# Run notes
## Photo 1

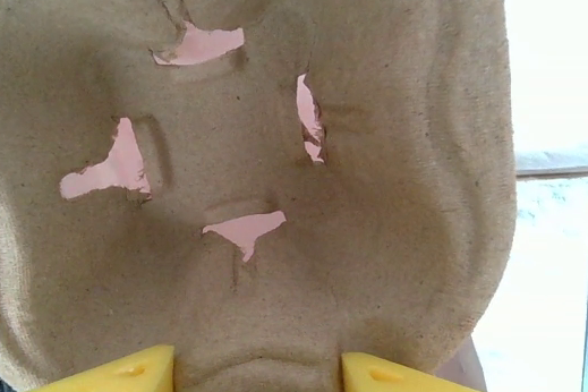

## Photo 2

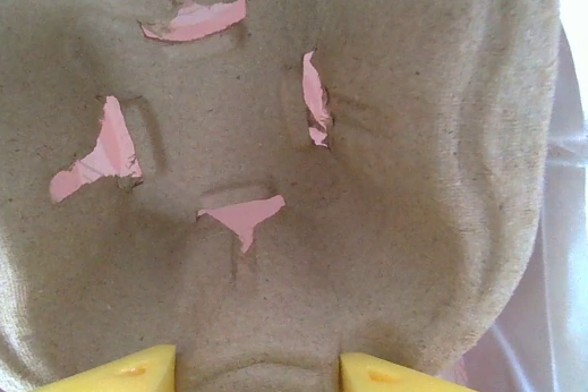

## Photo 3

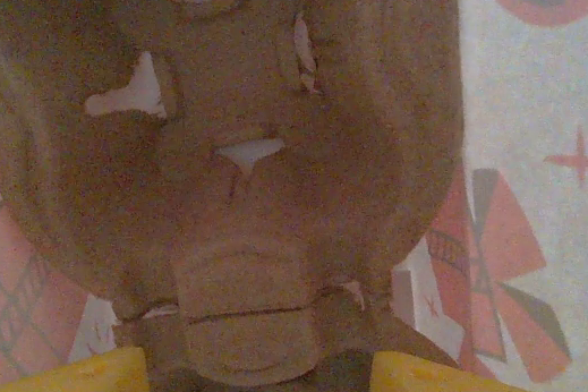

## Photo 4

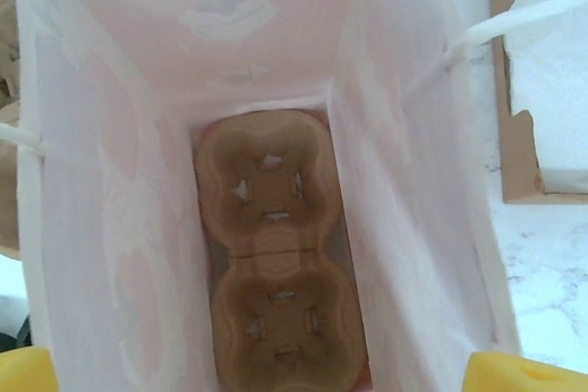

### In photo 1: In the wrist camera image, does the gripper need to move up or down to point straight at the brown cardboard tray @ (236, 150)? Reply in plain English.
The answer is up.

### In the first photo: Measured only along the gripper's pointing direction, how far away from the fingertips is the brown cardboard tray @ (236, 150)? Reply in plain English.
55 millimeters along the approach axis.

